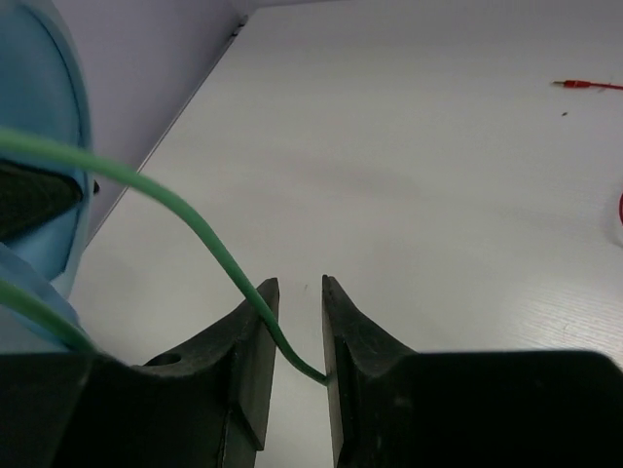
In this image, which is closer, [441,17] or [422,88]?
[422,88]

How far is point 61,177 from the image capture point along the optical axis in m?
0.187

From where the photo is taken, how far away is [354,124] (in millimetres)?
528

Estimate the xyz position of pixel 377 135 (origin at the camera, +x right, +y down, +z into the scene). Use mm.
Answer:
(83, -133, 502)

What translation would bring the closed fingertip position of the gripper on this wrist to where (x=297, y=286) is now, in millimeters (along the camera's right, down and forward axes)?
(-13, 37, 294)

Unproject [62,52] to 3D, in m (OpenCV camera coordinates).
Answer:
(-0.087, -0.064, 0.131)

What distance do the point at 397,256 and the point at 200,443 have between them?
0.365 m

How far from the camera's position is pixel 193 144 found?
66.4 centimetres

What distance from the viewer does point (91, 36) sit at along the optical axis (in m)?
0.636

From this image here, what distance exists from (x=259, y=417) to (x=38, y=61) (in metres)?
0.137

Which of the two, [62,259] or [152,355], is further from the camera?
[152,355]

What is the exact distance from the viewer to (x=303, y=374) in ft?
1.280

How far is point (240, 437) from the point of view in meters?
0.086

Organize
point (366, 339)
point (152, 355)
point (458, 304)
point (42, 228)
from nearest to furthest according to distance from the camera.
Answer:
1. point (366, 339)
2. point (42, 228)
3. point (458, 304)
4. point (152, 355)

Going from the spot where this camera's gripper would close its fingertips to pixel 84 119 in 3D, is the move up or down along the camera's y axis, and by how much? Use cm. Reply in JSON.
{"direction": "up", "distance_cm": 6.9}

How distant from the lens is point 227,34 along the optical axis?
0.845 m

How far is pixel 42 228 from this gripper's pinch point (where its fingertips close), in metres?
0.140

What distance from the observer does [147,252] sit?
1.896ft

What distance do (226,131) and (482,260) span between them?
0.459 meters

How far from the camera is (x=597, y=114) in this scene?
1.287ft

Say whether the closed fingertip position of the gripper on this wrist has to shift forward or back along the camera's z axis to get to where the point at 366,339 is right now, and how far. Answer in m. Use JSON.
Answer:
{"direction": "back", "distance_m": 0.063}

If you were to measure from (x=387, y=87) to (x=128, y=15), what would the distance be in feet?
1.607

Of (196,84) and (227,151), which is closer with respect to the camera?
(227,151)

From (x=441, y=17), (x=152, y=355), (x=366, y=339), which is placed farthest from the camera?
(x=441, y=17)

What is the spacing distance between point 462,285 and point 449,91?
0.263 metres

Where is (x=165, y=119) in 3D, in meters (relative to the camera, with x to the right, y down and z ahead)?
(-0.301, -0.239, 0.780)

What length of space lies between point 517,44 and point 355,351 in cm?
54.0
